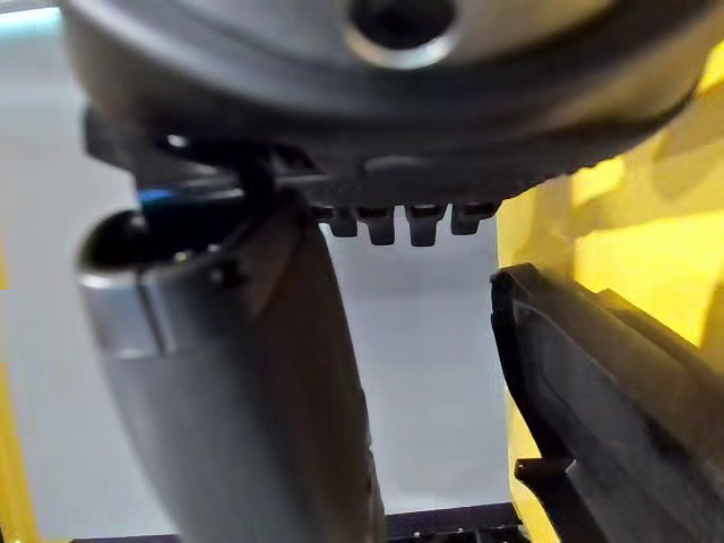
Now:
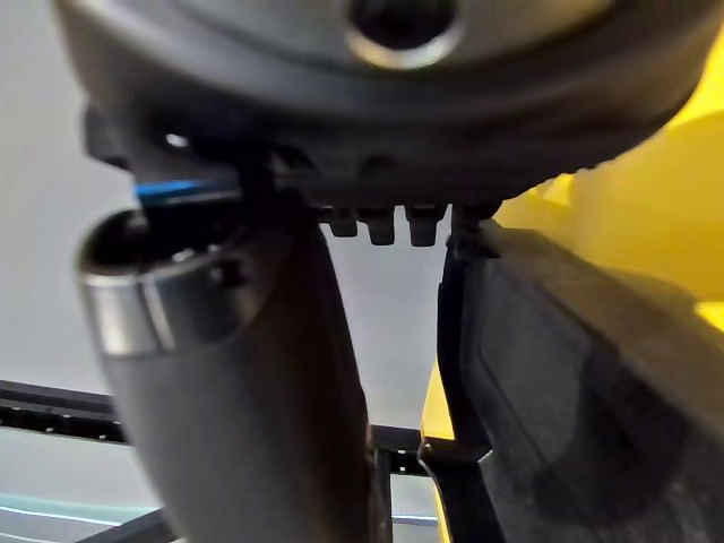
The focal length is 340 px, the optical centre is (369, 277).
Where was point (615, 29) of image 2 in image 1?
on the gripper
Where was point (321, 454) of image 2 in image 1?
on the gripper
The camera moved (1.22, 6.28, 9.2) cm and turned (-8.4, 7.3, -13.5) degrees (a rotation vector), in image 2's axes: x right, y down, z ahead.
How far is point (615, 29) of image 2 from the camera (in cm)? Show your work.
In image 1: it moves with the camera, so can't triangulate
Depth by eye ≈ 4.7 cm
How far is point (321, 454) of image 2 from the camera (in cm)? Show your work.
In image 1: it moves with the camera, so can't triangulate
Depth by eye ≈ 6.5 cm
